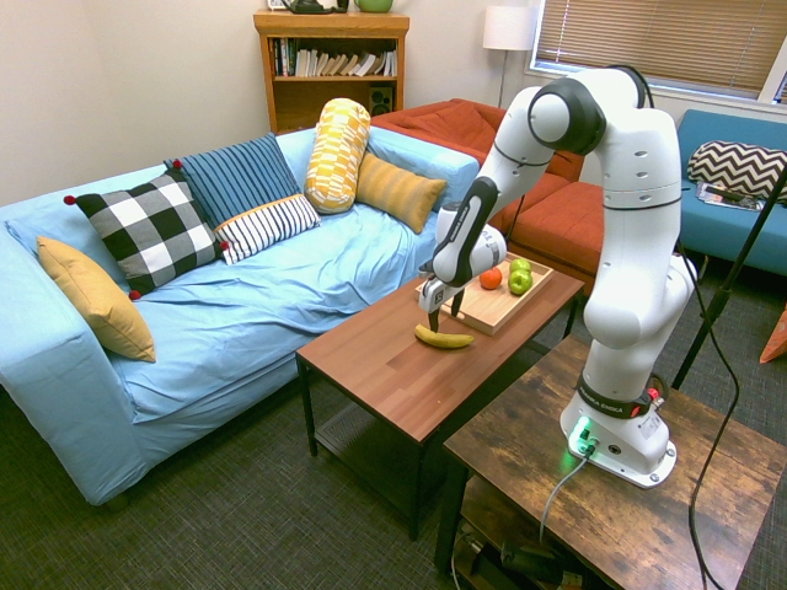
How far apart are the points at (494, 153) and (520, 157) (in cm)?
5.4
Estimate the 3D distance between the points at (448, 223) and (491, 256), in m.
0.124
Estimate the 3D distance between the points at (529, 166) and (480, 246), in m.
0.214
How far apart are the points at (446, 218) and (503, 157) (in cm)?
23.4
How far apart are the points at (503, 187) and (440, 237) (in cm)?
24.8
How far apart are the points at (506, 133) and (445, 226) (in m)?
0.286
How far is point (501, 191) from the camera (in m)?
0.906
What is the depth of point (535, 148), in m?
0.854
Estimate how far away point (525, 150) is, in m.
0.856
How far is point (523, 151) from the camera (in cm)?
85.8
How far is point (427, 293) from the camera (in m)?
1.161
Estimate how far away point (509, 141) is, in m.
0.858
